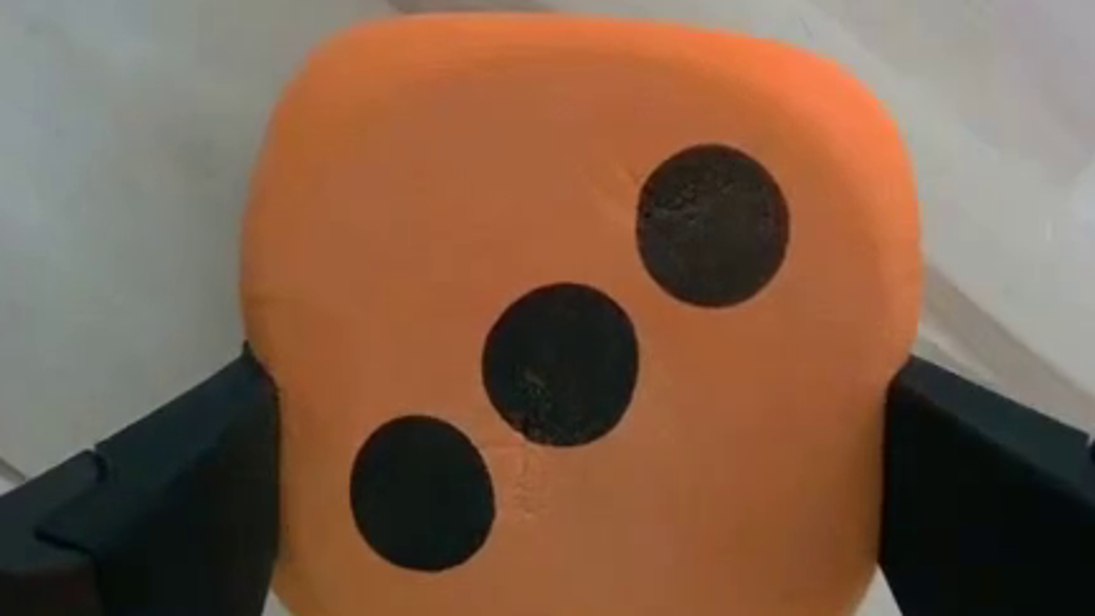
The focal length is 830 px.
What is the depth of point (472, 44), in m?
0.09
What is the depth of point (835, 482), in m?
0.09
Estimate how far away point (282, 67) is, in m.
0.17
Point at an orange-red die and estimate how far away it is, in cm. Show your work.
Location: (576, 366)
Endpoints: (262, 361), (901, 361)
Apparent span = 901 − 262 = 639 px
Real span ≈ 7.0 cm
Depth = focal length × real span / apparent span = 830 × 7.0 / 639 = 9.1 cm
